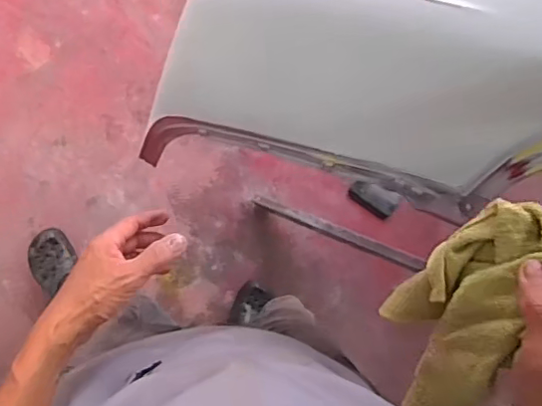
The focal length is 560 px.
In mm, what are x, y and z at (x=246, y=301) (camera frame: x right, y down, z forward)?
(-67, 252, 1423)

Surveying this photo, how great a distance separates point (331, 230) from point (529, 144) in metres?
0.758

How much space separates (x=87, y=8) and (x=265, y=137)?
106.6cm

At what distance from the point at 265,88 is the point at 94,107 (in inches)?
38.29

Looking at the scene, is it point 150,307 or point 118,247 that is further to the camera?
point 150,307

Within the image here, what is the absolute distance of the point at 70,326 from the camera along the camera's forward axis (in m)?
0.480

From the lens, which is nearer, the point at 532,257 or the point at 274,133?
the point at 532,257

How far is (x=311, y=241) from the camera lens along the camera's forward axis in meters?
1.482

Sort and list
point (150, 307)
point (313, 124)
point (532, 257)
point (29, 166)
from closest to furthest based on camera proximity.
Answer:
point (532, 257), point (313, 124), point (150, 307), point (29, 166)

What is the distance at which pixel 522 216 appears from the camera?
0.399 m

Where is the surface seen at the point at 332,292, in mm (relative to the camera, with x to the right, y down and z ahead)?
(157, 237, 1492)

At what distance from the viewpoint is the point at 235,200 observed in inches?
58.28

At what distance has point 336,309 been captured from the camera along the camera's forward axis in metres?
1.494

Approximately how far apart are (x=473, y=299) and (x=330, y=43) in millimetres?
278

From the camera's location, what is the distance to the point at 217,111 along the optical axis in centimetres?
59.4

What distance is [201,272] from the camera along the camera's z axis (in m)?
1.466

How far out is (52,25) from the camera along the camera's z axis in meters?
1.416

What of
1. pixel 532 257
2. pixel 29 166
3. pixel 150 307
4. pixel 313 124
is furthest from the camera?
pixel 29 166

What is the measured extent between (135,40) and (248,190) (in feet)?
1.623

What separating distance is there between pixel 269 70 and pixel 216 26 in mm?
72

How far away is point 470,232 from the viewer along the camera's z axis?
1.407 feet

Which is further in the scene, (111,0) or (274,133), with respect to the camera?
(111,0)

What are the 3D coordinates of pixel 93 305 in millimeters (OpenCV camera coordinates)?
(-162, 93, 490)
